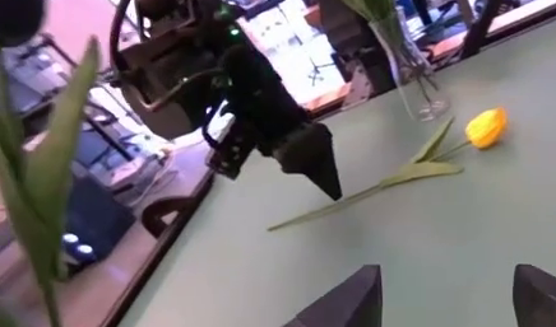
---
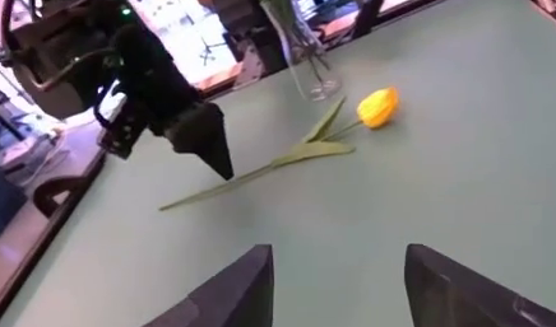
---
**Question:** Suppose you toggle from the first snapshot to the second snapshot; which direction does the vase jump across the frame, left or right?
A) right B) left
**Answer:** B)

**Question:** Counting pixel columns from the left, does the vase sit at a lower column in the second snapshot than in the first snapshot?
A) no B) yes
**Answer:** B)

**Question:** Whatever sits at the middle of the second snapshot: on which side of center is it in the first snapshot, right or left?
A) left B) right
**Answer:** B)

